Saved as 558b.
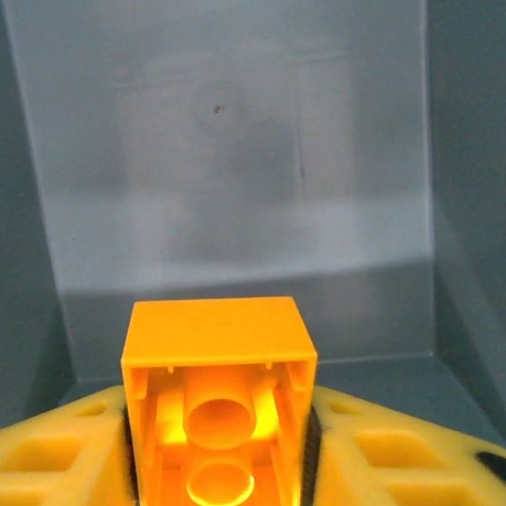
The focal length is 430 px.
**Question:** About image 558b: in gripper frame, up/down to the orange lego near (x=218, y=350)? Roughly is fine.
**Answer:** 24 millimeters up.

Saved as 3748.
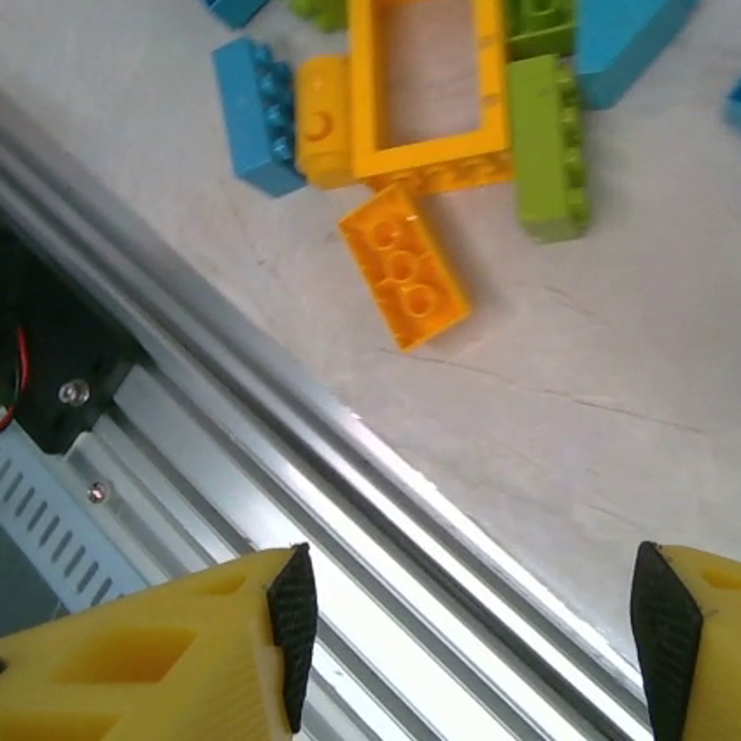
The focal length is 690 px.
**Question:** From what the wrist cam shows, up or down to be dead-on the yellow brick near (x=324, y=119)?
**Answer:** Up.

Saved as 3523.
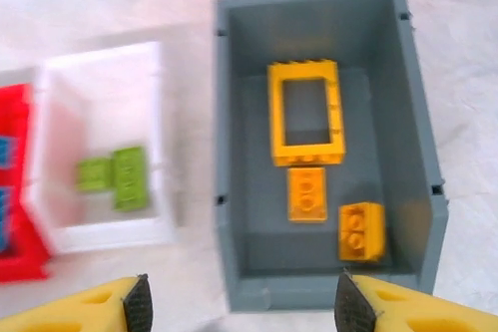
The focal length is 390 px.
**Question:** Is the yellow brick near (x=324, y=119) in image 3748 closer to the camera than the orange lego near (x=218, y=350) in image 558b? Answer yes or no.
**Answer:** No.

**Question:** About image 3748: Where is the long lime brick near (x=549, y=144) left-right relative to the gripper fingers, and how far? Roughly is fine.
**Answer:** 30 millimeters right.

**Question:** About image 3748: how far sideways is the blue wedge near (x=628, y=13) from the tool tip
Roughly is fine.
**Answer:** 58 millimeters right.

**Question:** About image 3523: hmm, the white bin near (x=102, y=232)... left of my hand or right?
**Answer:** Left.

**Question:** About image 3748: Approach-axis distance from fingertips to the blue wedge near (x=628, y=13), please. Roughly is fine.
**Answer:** 204 millimeters.

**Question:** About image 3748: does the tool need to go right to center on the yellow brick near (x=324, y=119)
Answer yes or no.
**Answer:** No.

